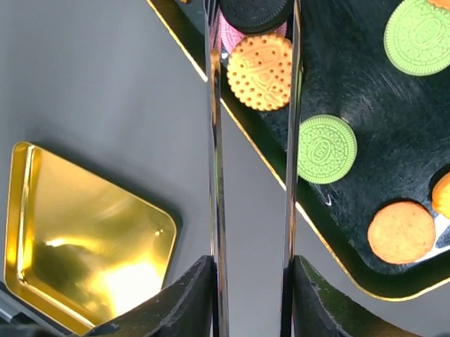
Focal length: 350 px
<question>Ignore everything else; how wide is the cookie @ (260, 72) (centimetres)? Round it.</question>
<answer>About 4 cm across.</answer>
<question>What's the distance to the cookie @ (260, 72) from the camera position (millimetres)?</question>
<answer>I'd say 220 mm.</answer>
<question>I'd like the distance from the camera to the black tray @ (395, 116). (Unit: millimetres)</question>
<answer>Roughly 218 mm from the viewpoint.</answer>
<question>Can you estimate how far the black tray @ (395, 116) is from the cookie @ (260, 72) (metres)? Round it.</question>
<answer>approx 0.09 m</answer>
